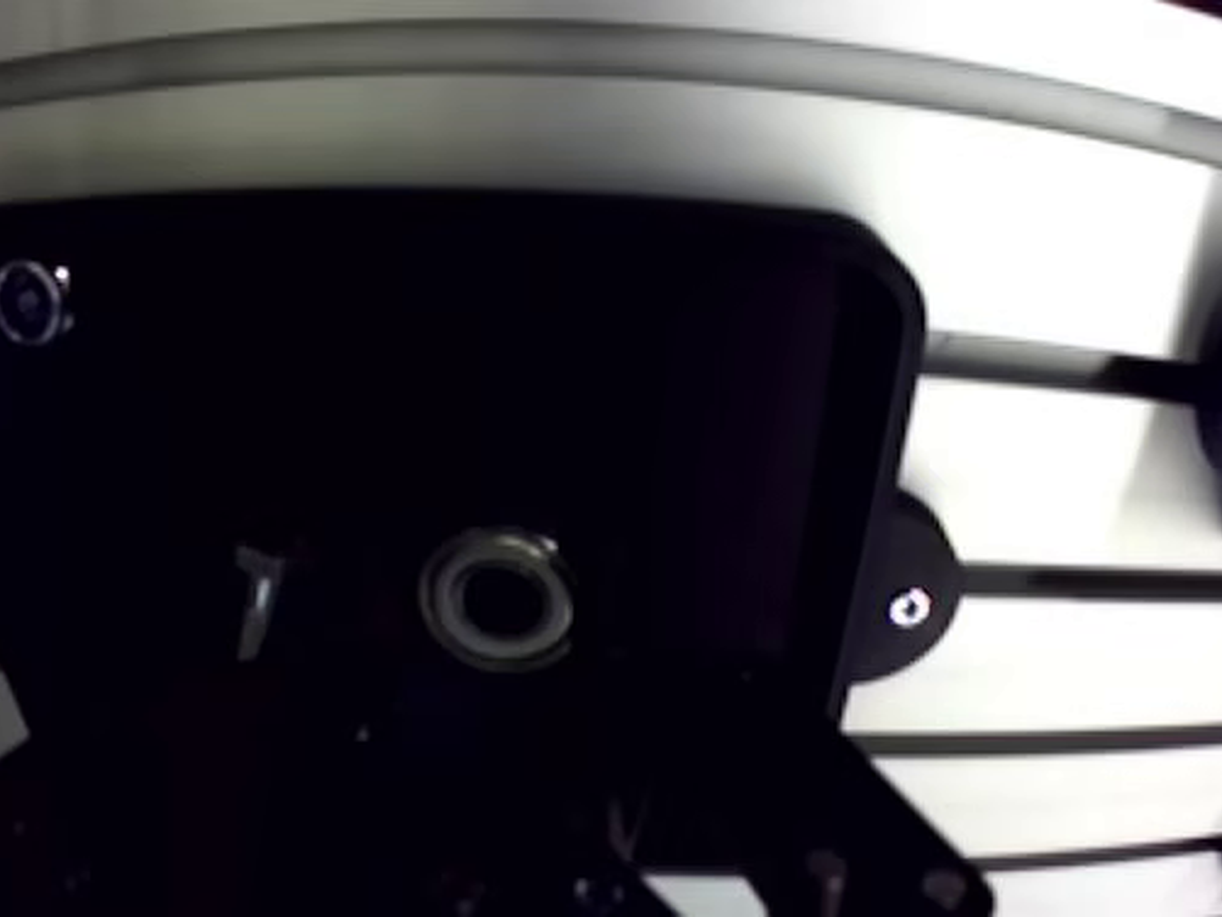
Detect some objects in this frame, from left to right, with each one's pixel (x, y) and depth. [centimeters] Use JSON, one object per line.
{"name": "metal ring", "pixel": [535, 557], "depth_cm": 17.4}
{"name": "metal ring", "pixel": [911, 608], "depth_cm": 18.4}

